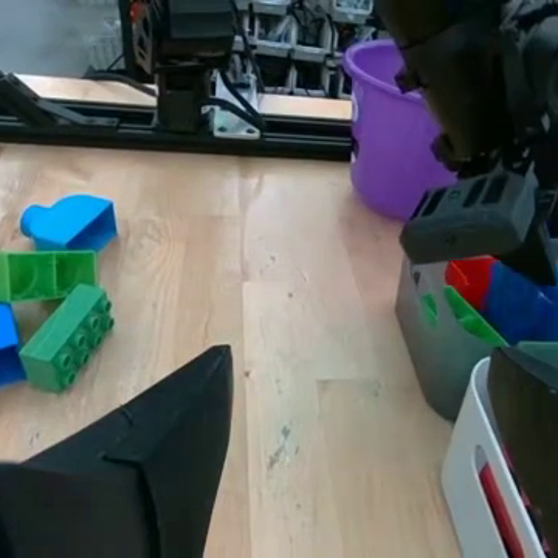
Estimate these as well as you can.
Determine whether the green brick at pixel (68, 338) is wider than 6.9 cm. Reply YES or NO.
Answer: NO
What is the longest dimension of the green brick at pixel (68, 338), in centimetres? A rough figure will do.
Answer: 7
